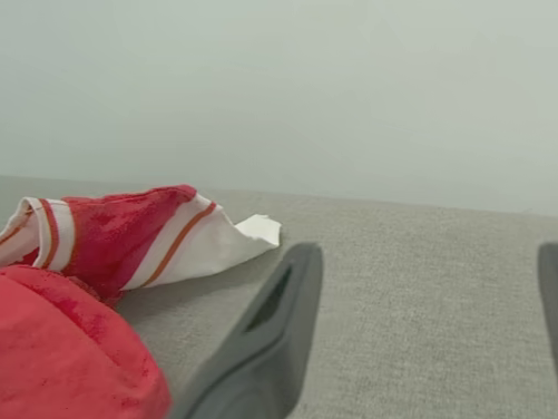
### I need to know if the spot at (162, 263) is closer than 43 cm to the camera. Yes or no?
yes

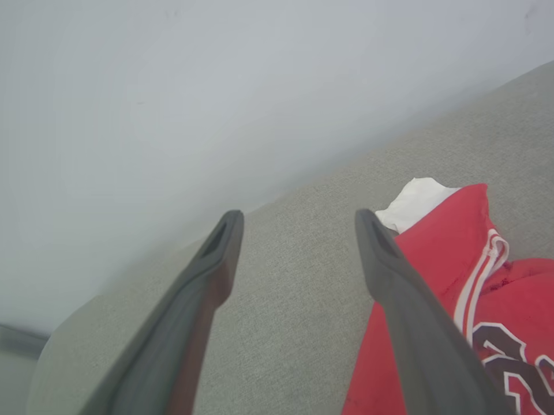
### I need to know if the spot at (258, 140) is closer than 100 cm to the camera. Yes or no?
yes

